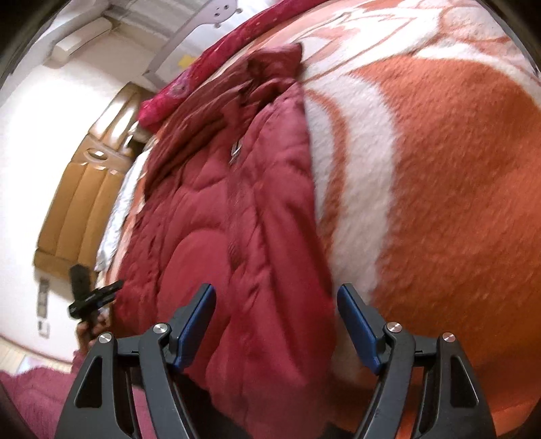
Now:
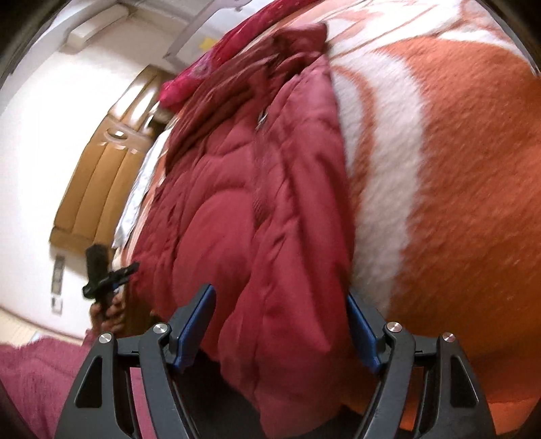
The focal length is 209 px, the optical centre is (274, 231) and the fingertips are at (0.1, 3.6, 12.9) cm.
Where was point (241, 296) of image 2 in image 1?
[224, 338]
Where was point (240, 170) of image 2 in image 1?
[215, 208]
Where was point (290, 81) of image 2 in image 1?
[264, 110]
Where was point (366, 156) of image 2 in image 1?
[337, 195]
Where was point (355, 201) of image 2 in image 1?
[327, 242]
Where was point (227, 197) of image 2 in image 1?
[203, 236]
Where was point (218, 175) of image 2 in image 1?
[195, 212]
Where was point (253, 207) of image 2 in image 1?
[229, 250]
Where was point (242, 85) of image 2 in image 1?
[216, 115]
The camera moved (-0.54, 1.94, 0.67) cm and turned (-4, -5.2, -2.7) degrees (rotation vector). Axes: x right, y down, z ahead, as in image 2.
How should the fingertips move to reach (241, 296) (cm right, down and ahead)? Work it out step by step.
Match in image 1: (224, 338)
Lens distortion: too large to triangulate
Estimated depth ~ 12.2 cm
Right of the camera ~ -2.0 cm
Down from the camera ~ 4.0 cm
Offset = (right, down, depth) - fingertips = (-2.0, 4.0, 12.2) - (0.1, 3.6, 12.9) = (-2.1, 0.4, -0.7) cm
Between the fingers? maybe
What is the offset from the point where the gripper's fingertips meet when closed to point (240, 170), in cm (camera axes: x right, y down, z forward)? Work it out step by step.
Match in image 1: (215, 208)
Lens distortion: too large to triangulate
Estimated depth ~ 18.0 cm
Right of the camera ~ -3.1 cm
Down from the camera ~ -5.5 cm
Offset = (right, down, depth) - fingertips = (-3.1, -5.5, 18.0) - (0.1, 3.6, 12.9) = (-3.2, -9.1, 5.1) cm
Between the fingers? no
